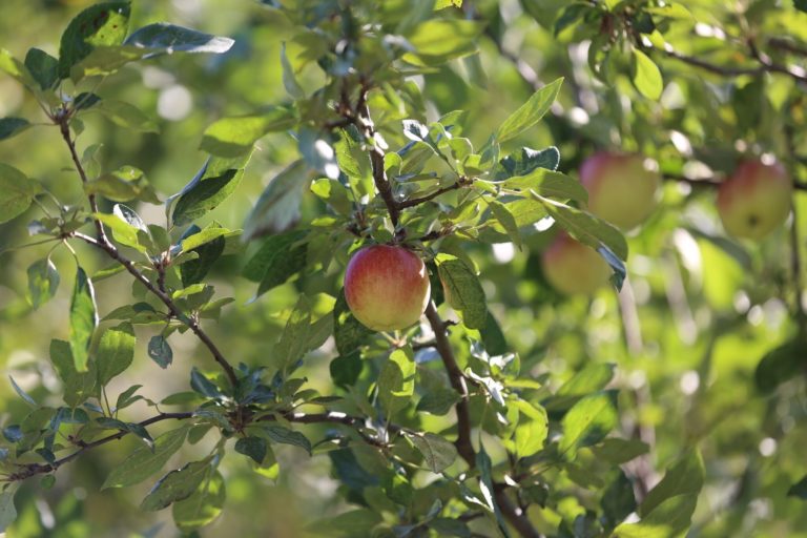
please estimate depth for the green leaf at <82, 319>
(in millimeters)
1149 mm from the camera.
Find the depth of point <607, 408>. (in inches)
The depth is 56.9 in.
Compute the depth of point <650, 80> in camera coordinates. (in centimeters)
Depth: 148.0 cm.
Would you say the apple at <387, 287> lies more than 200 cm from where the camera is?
no
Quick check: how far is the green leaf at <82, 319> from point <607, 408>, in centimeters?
Close to 52.3 cm.
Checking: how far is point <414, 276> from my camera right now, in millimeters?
1275 mm.
